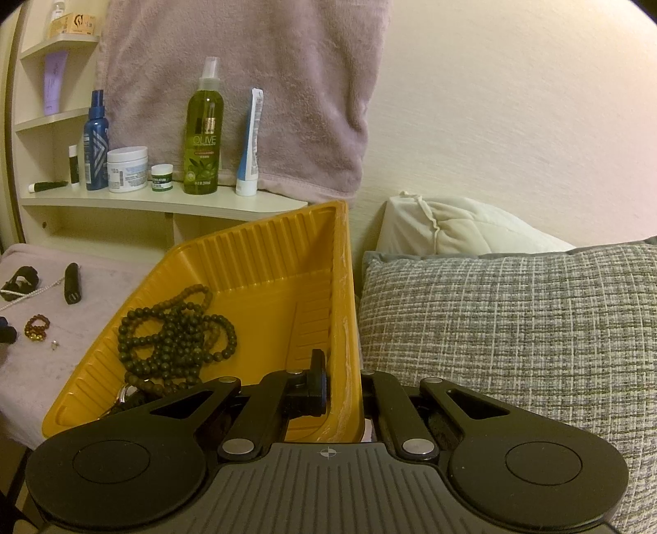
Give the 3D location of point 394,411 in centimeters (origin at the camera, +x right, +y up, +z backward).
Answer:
(1.6, -3.1, -7.1)

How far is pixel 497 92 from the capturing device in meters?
0.35

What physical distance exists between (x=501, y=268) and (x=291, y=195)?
0.26 meters

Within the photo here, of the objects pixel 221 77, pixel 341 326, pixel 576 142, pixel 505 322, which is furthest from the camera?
pixel 576 142

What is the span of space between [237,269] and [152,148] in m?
0.23

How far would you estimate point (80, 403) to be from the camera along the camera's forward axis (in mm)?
133

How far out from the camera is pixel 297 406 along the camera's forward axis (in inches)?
3.39

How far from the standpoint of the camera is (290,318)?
249 mm

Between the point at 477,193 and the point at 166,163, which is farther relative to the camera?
the point at 477,193

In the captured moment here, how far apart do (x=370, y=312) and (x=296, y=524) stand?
0.934ft

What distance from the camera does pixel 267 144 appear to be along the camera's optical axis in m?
0.36

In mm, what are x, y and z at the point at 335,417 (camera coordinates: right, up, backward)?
(1, -40, -88)

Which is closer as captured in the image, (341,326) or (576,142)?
(341,326)

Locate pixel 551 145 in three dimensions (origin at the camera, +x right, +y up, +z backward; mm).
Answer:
(360, 223, -381)

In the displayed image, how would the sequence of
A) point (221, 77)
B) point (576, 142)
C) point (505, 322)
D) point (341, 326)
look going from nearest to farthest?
1. point (341, 326)
2. point (505, 322)
3. point (221, 77)
4. point (576, 142)

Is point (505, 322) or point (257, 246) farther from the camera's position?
point (257, 246)

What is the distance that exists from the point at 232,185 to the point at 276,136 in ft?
0.28

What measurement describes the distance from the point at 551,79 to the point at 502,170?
19.2cm

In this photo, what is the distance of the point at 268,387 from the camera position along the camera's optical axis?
84mm

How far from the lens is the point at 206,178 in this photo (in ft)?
1.14

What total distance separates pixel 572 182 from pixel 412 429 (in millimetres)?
572

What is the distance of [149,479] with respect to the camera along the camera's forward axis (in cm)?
4.2

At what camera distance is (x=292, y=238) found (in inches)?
12.48
